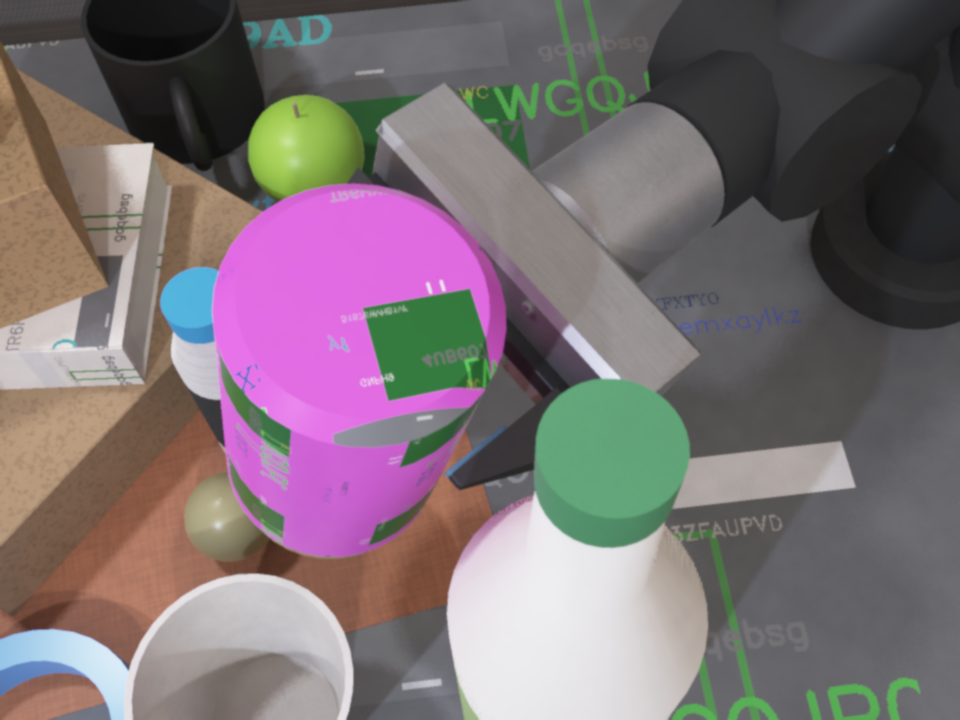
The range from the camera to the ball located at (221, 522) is 0.472 metres.
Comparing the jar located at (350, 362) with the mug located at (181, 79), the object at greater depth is the mug.
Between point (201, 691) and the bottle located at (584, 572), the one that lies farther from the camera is point (201, 691).
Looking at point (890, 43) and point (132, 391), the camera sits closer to point (890, 43).
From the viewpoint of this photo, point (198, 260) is 0.529 metres away.
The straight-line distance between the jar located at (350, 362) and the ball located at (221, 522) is 0.228 metres.
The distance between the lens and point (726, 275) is 0.581 metres.
